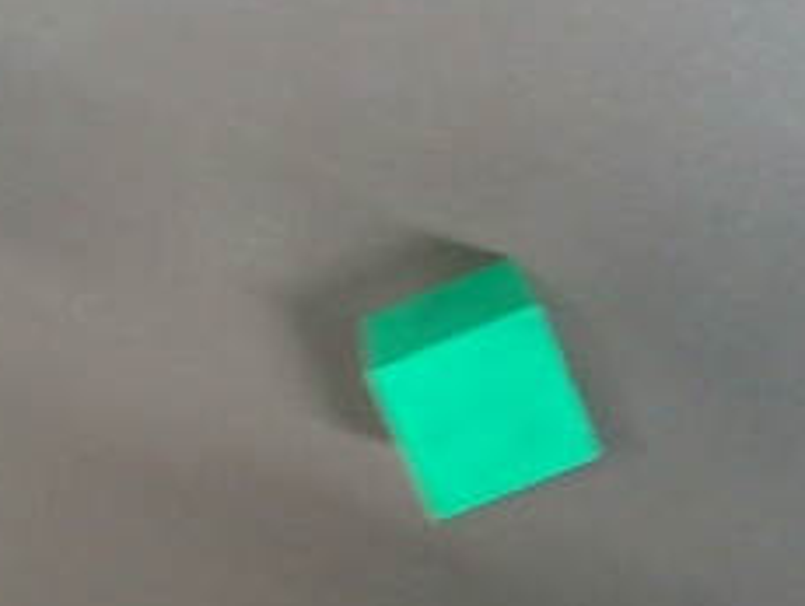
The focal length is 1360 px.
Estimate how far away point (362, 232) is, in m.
0.273
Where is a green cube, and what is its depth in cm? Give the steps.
Location: (467, 369)
Edge pixels: (433, 291), (516, 492)
Apparent size = √((516 − 433)² + (492 − 291)²) = 217 px
Real size ≈ 4.2 cm
Distance from the camera = focal length × real size ÷ apparent size = 1360 × 4.2 ÷ 217 = 26.3 cm
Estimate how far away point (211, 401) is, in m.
0.283
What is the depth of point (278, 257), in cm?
27.4
